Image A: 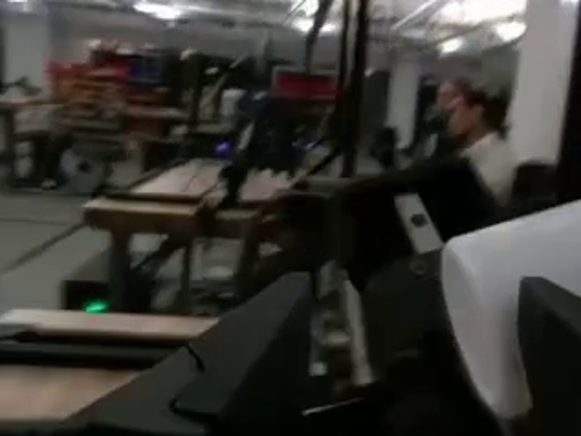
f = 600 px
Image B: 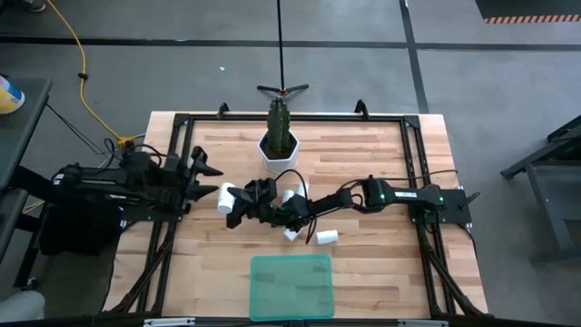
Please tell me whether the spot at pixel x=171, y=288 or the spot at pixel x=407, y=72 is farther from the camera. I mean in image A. My answer is the spot at pixel x=407, y=72.
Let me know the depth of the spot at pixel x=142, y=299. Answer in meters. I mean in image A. Close to 2.26 meters.
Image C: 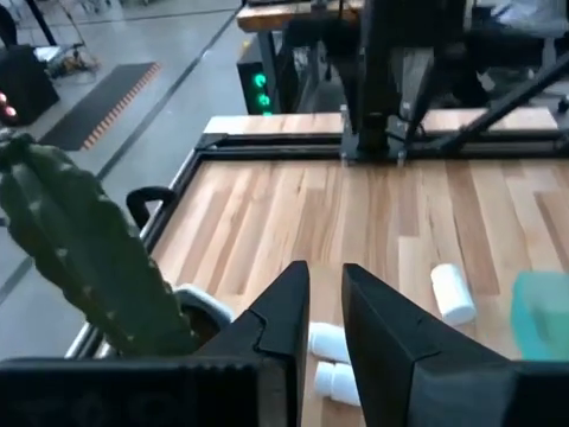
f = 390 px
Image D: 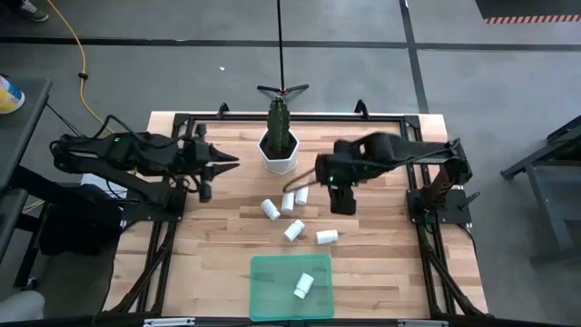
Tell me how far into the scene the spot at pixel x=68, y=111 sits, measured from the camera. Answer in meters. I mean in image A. Close to 5.86 meters.
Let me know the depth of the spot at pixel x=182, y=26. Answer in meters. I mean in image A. Around 5.76 meters.
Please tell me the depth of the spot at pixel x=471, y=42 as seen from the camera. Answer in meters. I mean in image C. 0.28 meters or so.
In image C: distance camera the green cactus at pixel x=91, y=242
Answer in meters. It's roughly 0.26 meters from the lens.
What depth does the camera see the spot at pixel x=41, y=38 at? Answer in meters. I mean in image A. Somewhere near 5.87 meters.
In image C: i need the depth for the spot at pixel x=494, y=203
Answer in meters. I'd say 0.62 meters.
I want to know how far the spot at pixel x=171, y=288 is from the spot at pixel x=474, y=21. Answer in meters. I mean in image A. approx 3.79 meters
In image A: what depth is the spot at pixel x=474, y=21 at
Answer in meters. 5.19 meters, roughly.
